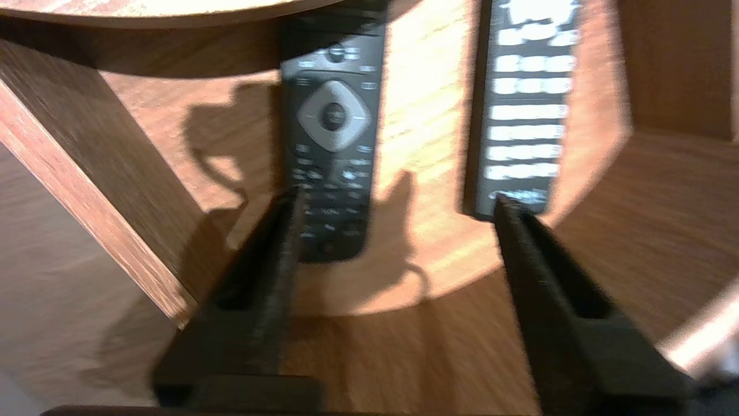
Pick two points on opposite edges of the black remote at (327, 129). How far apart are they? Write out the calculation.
True size ≈ 4.4 cm
Edges: (284, 127), (376, 133)
Size in pixels = √((376 − 284)² + (133 − 127)²) = 92 px
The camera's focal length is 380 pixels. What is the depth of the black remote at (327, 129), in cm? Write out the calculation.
Depth = focal length × true size / size in pixels = 380 × 4.4 / 92 = 18.2 cm
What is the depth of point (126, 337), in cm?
79.9
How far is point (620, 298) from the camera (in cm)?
18.8
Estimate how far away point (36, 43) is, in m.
0.135
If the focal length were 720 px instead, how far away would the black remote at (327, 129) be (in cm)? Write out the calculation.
Depth = focal length × true size / size in pixels = 720 × 4.4 / 92 = 34.4 cm
